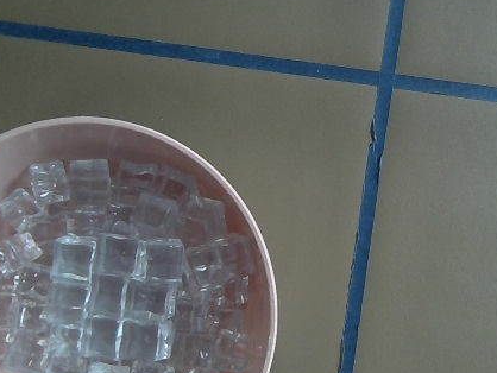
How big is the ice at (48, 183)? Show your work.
Real span ≈ 2.3 cm
Endpoints: (44, 163), (53, 201)
Span in pixels = √((53 − 44)² + (201 − 163)²) = 39 px
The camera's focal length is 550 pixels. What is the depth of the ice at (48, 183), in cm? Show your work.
Distance from the camera = focal length × real span / span in pixels = 550 × 2.3 / 39 = 32.4 cm
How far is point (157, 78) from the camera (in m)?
0.382
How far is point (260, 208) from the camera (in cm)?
37.8
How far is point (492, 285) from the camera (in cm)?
37.6
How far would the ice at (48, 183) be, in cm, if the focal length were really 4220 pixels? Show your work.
Distance from the camera = focal length × real span / span in pixels = 4220 × 2.3 / 39 = 248.9 cm
